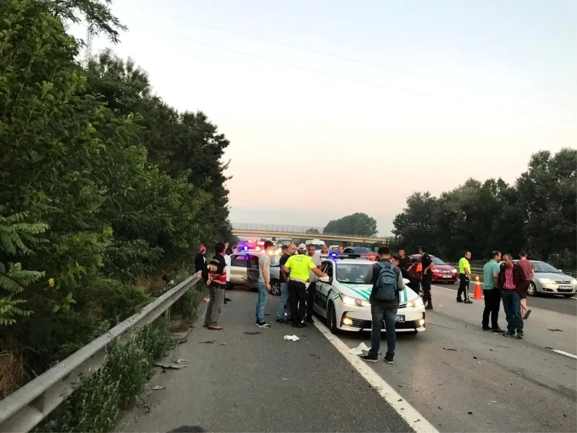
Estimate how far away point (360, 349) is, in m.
7.71
